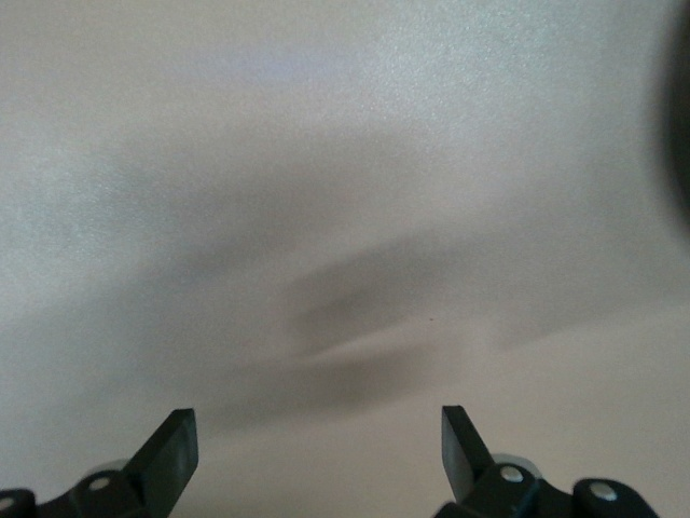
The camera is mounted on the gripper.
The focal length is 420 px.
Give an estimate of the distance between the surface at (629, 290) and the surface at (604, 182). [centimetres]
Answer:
That's roughly 5.5 cm.
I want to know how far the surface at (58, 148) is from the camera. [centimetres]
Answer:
Maybe 17.1 cm.
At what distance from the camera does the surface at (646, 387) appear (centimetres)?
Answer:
It's roughly 21.0 cm from the lens.
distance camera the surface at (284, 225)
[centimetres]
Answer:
18.2 cm.
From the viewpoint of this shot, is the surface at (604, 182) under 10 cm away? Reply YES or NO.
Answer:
NO
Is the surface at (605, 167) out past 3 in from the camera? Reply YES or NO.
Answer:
YES
